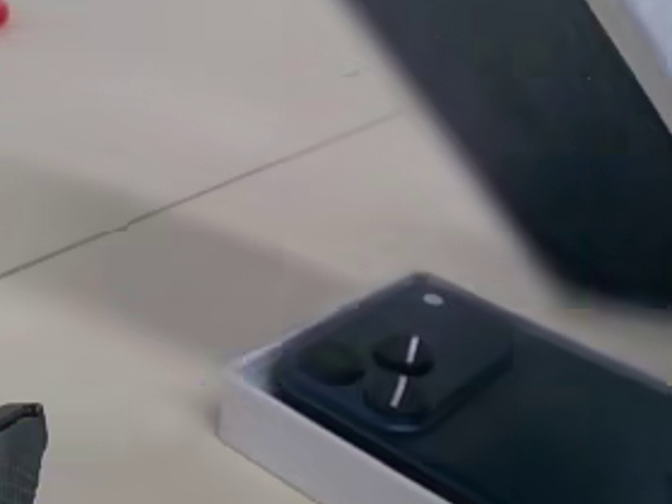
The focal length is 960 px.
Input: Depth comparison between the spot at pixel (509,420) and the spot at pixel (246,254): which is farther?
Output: spot at pixel (246,254)
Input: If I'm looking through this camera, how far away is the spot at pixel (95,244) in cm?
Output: 31.7
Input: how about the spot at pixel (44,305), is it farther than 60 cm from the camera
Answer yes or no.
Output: No
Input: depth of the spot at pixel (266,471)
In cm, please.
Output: 22.7
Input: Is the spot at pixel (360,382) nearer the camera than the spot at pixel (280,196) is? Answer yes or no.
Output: Yes
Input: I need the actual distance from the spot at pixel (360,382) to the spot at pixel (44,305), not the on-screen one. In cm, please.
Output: 10.5
